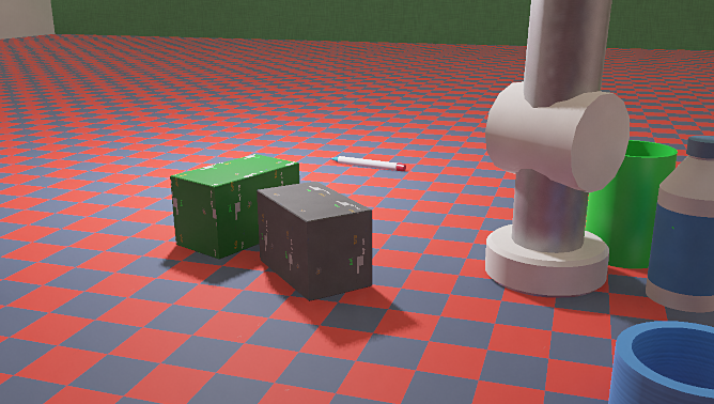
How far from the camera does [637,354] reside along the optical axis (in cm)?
46.3

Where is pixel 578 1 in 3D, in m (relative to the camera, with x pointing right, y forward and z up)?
(0.178, 0.569, 0.161)

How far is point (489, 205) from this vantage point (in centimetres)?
88.1

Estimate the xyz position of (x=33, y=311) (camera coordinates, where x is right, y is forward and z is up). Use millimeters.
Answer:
(-274, 601, -93)

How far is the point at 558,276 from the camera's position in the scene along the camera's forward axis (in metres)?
0.612

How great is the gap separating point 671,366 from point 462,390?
0.142 m

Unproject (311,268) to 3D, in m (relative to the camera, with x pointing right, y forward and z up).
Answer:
(-0.039, 0.610, -0.058)

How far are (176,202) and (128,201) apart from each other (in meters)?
0.199

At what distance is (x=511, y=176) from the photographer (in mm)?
1011

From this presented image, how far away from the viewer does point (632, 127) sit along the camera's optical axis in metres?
1.350

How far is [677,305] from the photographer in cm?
59.8

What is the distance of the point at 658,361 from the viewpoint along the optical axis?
0.473 meters

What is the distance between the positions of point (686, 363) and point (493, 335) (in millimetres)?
143

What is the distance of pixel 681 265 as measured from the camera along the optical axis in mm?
588

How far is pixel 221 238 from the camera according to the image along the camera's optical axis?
709mm
